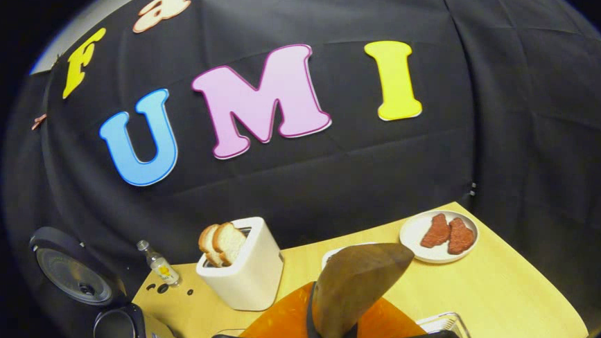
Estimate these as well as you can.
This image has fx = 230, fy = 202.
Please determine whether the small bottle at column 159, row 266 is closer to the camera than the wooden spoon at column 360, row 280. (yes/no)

no

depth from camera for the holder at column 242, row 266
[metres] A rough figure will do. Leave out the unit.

0.38

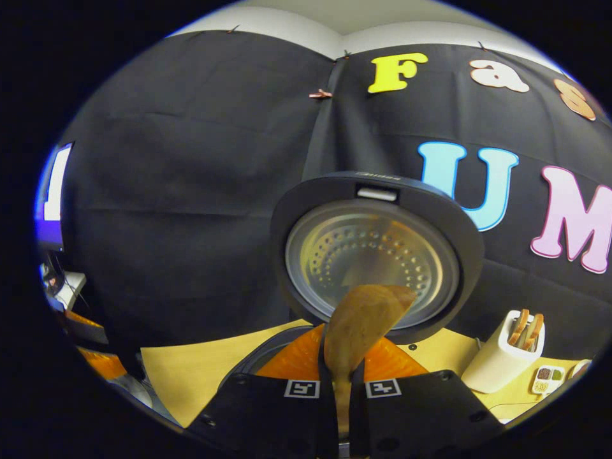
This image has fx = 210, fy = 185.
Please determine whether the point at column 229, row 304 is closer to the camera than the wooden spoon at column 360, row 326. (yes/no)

no

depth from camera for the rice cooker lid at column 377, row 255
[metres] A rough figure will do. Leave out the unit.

0.19

